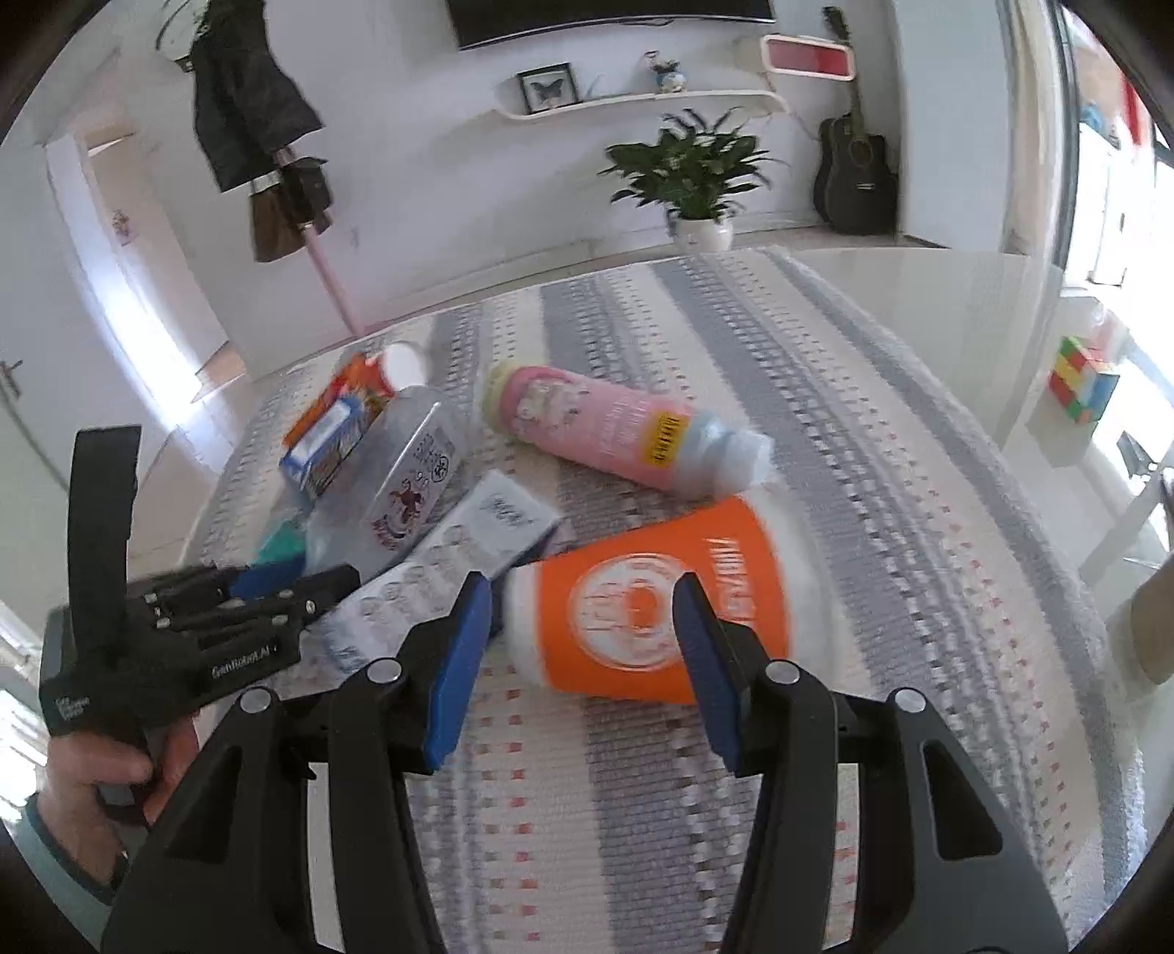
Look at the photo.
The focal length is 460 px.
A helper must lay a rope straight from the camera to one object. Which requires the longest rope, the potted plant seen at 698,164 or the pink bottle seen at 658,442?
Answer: the potted plant
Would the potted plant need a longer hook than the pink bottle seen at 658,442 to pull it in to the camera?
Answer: yes
